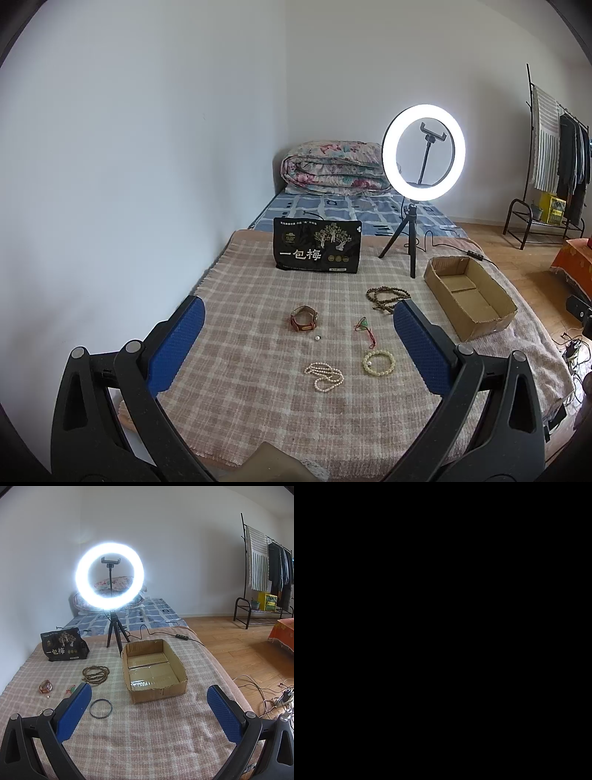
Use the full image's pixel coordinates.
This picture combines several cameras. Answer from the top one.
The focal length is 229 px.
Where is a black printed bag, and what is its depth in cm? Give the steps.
Pixel: (316, 250)
Edges: (273, 243), (360, 247)
Apparent size = √((360 - 273)² + (247 - 243)²) = 87 px
Physical size ≈ 23.9 cm
Distance from the camera = focal length × physical size / apparent size = 229 × 23.9 / 87 = 62.9 cm
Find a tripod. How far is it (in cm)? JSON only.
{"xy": [412, 234], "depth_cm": 59.7}
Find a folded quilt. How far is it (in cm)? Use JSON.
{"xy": [333, 172], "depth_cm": 135.8}
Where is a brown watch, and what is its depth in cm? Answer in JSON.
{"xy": [304, 318], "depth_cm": 47.0}
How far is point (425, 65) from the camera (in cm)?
127.5
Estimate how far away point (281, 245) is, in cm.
62.9
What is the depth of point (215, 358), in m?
0.369
